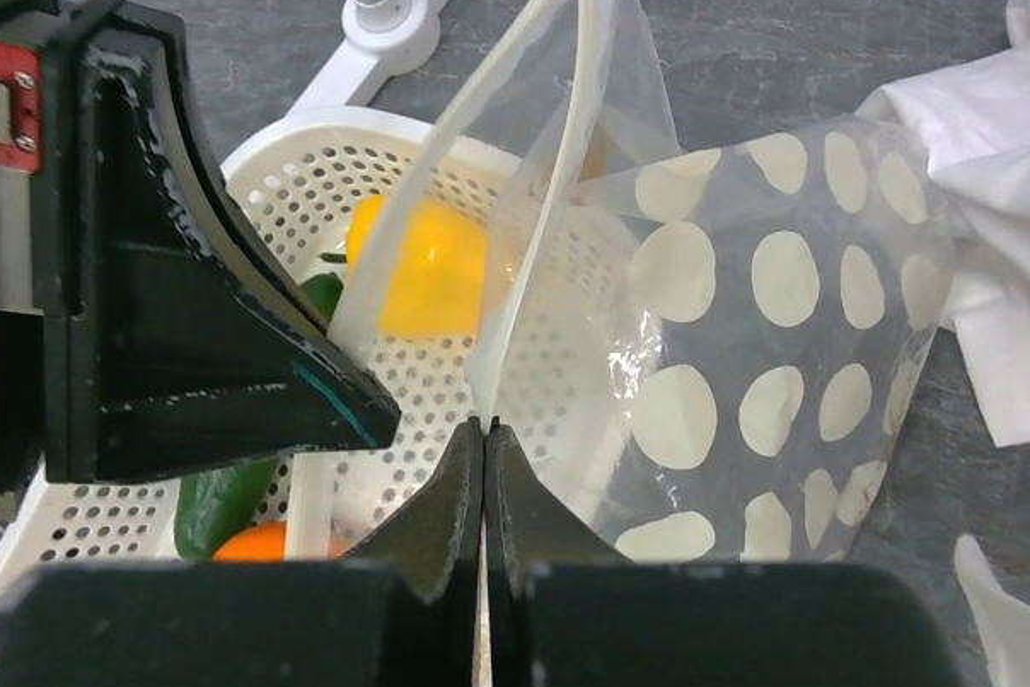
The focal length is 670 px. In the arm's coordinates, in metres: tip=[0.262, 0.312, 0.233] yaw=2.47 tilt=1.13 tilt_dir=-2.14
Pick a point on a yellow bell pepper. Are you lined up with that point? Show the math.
Yellow bell pepper: pixel (435, 288)
Spot straight below the gripper: (574, 484)
Gap right in the picture ≈ -0.059 m
Gap up in the picture ≈ 0.092 m
Picture right, in the arm's axes = (cos(yaw), sin(yaw)) = (cos(2.47), sin(2.47)) = (-0.783, 0.622)
Picture up, in the arm's axes = (-sin(yaw), cos(yaw)) = (-0.622, -0.783)
Move = gap right * picture right + gap up * picture up = -0.059 * (-0.783, 0.622) + 0.092 * (-0.622, -0.783) = (-0.011, -0.109) m
New position = tip + move = (0.262, 0.312) + (-0.011, -0.109) = (0.251, 0.203) m
Distance to move = sqrt((-0.011)^2 + (-0.109)^2) = 0.110 m
Lined up (within 0.02 m)? 0.110 >= 0.02, so no
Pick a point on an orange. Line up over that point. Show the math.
Orange: pixel (261, 544)
Spot straight below the gripper: (574, 484)
Gap right in the picture ≈ -0.146 m
Gap up in the picture ≈ -0.029 m
Picture right, in the arm's axes = (cos(yaw), sin(yaw)) = (cos(2.47), sin(2.47)) = (-0.783, 0.622)
Picture up, in the arm's axes = (-sin(yaw), cos(yaw)) = (-0.622, -0.783)
Move = gap right * picture right + gap up * picture up = -0.146 * (-0.783, 0.622) + (-0.029) * (-0.622, -0.783) = (0.132, -0.068) m
New position = tip + move = (0.262, 0.312) + (0.132, -0.068) = (0.394, 0.244) m
Distance to move = sqrt(0.132^2 + (-0.068)^2) = 0.148 m
Lined up before moving (within 0.02 m)? 0.148 >= 0.02, so no
